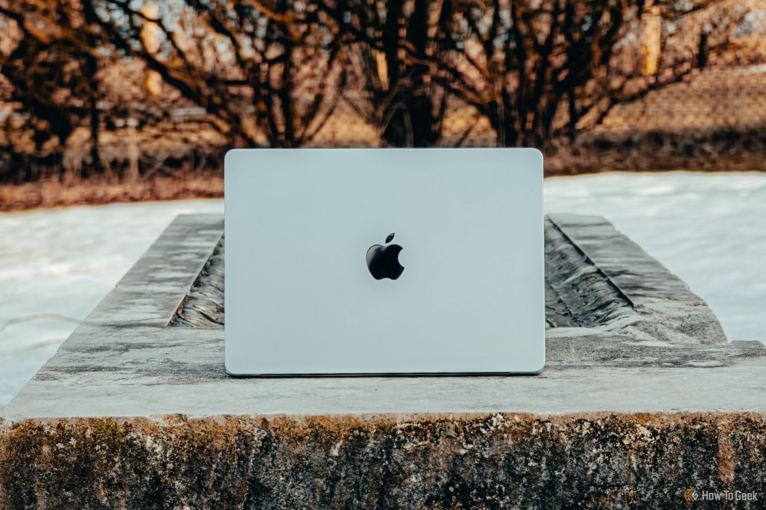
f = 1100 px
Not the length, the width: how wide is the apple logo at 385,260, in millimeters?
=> Somewhere near 40 mm.
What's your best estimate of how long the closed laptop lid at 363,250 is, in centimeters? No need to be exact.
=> around 31 cm
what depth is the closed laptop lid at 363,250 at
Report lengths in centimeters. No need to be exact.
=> I'd say 108 cm.
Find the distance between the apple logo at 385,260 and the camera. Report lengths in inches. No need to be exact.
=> 43 in or so.
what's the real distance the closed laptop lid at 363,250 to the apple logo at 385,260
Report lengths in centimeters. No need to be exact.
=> That's roughly 2 cm.
